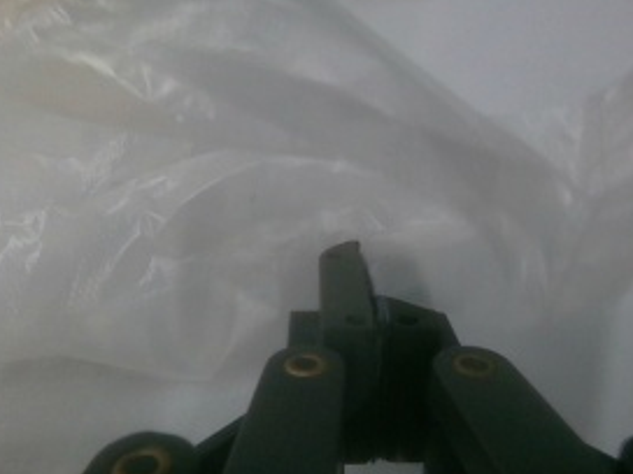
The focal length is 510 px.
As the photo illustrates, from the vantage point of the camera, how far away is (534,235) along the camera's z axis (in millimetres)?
136

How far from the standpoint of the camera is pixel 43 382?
12.7cm

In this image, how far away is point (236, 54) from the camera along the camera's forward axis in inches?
6.53

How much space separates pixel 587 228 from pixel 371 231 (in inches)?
2.20

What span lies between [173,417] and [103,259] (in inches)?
1.83

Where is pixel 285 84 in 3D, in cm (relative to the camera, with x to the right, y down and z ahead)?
(-1.0, -4.8, 16.1)

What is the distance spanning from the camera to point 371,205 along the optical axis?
142 mm

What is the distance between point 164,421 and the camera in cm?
12.1

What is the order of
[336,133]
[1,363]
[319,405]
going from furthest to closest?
[336,133]
[1,363]
[319,405]

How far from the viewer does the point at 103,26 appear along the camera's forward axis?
0.565ft

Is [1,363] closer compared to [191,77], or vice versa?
[1,363]

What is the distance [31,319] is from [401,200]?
10.3cm

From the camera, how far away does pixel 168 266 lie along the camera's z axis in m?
0.138

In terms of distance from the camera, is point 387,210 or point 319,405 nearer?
point 319,405

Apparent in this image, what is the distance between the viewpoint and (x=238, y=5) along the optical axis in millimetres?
172

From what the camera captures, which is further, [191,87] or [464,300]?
[191,87]

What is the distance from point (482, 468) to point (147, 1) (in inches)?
6.97

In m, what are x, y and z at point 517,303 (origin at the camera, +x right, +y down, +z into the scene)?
(0.052, 0.017, 0.131)

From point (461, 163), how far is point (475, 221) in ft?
0.058

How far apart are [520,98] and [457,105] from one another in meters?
0.025

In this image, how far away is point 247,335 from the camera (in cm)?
13.2

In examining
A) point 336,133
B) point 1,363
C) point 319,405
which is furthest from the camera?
point 336,133

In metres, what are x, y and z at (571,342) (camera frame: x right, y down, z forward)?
(0.062, 0.026, 0.122)
